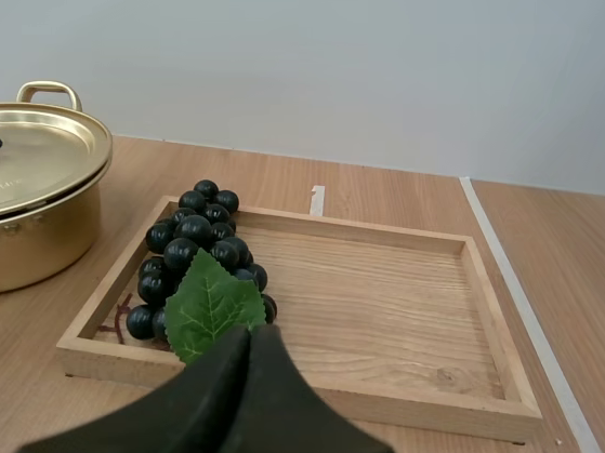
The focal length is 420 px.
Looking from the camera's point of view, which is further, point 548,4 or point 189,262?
point 548,4

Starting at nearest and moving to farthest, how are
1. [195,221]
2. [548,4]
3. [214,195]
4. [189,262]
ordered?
[189,262] < [195,221] < [214,195] < [548,4]

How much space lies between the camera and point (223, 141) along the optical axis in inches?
19.11

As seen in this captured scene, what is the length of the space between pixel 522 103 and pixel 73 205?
0.423 meters

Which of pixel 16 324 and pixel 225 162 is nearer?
pixel 16 324

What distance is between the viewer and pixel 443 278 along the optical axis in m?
0.323

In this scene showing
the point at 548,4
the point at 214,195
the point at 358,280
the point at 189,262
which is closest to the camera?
the point at 189,262

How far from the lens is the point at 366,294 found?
0.301 metres

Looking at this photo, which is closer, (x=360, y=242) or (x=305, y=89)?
(x=360, y=242)

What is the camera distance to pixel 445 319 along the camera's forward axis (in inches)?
11.34

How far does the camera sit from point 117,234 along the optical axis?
346 mm

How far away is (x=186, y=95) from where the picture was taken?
0.458 meters

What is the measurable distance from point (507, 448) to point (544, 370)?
70mm

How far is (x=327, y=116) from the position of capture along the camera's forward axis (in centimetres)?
45.8

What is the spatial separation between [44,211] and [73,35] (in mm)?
272

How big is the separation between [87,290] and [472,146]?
0.401 metres

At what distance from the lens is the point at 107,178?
0.414m

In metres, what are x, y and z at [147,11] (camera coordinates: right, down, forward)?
(-0.152, -0.212, 0.410)

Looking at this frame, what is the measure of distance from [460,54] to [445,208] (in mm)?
151

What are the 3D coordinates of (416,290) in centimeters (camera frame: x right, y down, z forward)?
(8.4, 4.7, 31.0)

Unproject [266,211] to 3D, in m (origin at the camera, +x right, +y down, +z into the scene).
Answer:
(-0.030, -0.012, 0.349)

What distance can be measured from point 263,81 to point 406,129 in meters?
0.162

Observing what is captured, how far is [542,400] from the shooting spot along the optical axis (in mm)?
253
